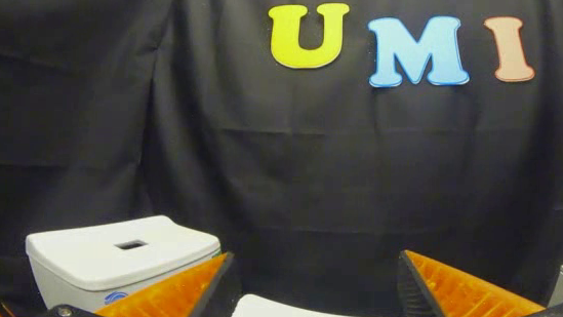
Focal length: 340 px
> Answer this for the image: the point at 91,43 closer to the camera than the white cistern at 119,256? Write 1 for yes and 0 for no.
0
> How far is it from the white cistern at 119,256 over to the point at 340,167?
The white cistern at 119,256 and the point at 340,167 sit about 82.6 cm from each other.
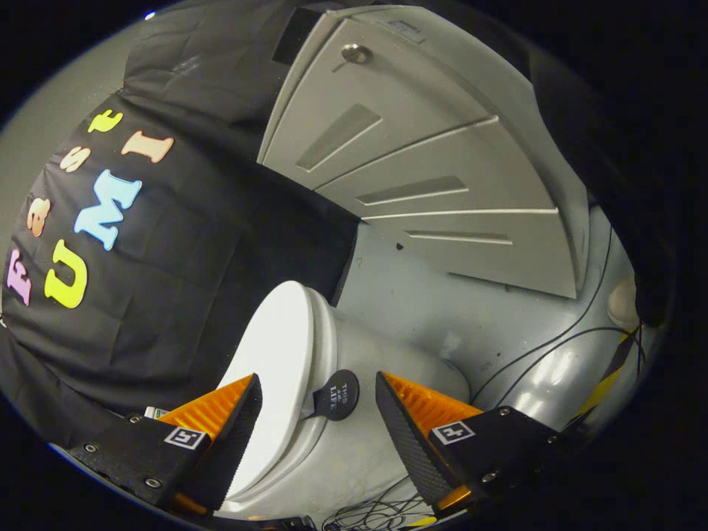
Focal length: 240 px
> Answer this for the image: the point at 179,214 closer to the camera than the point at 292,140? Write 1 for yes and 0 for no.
0
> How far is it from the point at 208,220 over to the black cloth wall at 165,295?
The point at 208,220 and the black cloth wall at 165,295 sit about 41.6 cm from each other.
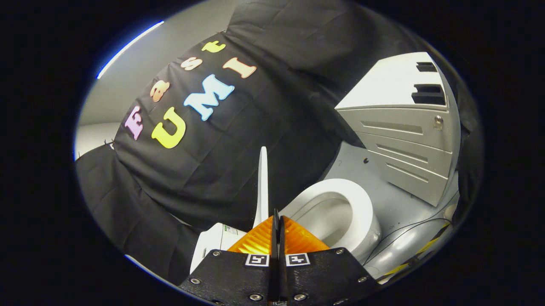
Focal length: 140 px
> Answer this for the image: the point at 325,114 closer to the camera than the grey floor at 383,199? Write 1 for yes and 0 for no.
0
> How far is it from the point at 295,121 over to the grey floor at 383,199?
The point at 295,121 and the grey floor at 383,199 sit about 92.0 cm from each other.
